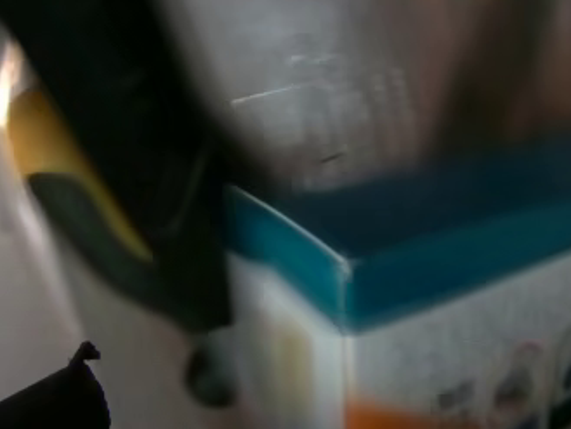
**what depth is point [561, 2] at
Tell me briefly.**
0.117 meters from the camera.

**Is the camera closer to point [87, 389] than to point [465, 113]? True or false?**
true

**Camera-to-point [415, 44] range? Tell me briefly.**
Roughly 0.125 meters.

**So how far away from us is point [56, 304] in this picture? Tell me briefly.**
About 0.157 meters from the camera.

**Depth check: is point [195, 374] in front of point [545, 82] from the camera's point of view? True or false?**
false

